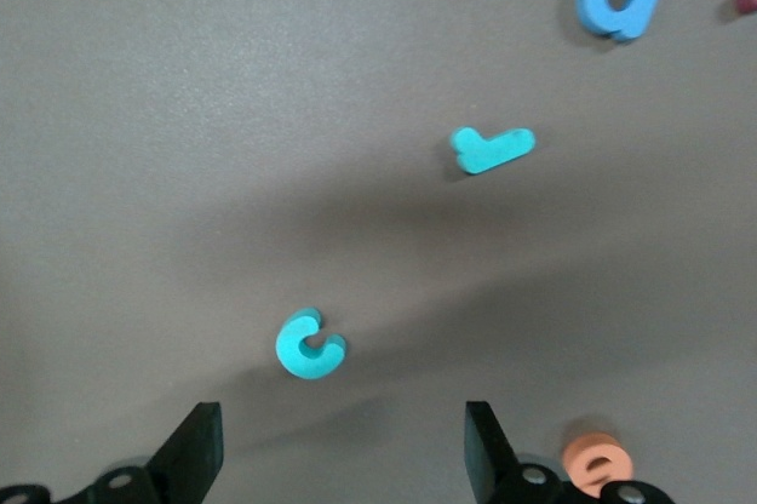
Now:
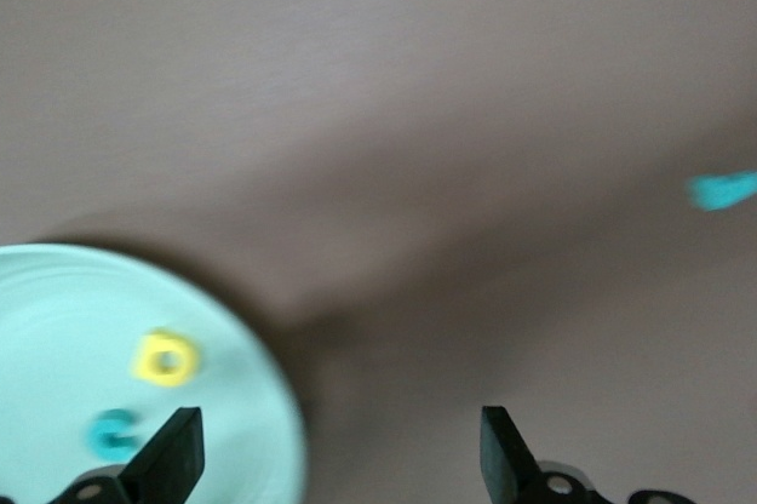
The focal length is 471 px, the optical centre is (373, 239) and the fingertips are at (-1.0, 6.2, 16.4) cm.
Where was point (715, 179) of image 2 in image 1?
[480, 134]
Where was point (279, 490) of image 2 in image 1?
out of view
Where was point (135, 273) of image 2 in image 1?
out of view
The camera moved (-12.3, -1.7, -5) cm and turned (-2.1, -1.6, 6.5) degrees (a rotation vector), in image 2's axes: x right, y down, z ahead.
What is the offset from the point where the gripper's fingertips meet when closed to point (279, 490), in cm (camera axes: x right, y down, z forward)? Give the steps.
Match in image 1: out of view, so can't triangulate
Depth by eye: about 21.8 cm
Right of the camera = (x - centre x) * depth / focal length = (279 - 373) * 21.8 / 471 = -4.4 cm
Down from the camera = (y - centre y) * depth / focal length = (490 - 239) * 21.8 / 471 = 11.6 cm
From the fingertips = (right, down, depth) - fingertips = (-4.4, 11.6, 21.8) - (-1.0, 6.2, 16.4) = (-3.4, 5.4, 5.4) cm
Between the fingers? no
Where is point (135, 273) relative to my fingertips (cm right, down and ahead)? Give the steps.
Match in image 1: out of view, so can't triangulate
Depth by eye: about 19.2 cm
Right of the camera = (x - centre x) * depth / focal length = (135 - 373) * 19.2 / 471 = -9.7 cm
Down from the camera = (y - centre y) * depth / focal length = (273 - 239) * 19.2 / 471 = 1.4 cm
From the fingertips = (right, down, depth) - fingertips = (-9.7, 1.4, 19.2) - (-1.0, 6.2, 16.4) = (-8.7, -4.8, 2.8) cm
Between the fingers? no
